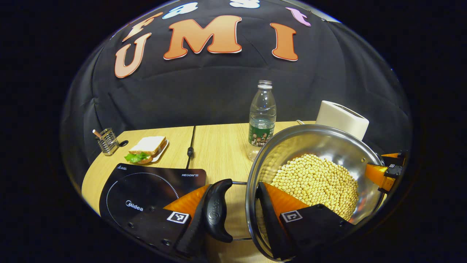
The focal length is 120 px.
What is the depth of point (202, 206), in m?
0.081
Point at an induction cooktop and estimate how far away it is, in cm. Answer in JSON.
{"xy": [145, 190], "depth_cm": 15.7}
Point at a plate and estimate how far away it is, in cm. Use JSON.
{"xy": [158, 156], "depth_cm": 30.3}
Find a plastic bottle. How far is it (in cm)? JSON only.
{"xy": [262, 121], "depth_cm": 24.5}
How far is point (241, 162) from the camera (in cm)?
31.9
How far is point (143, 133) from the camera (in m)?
0.464
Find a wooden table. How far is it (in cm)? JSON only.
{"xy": [219, 142], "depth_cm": 41.1}
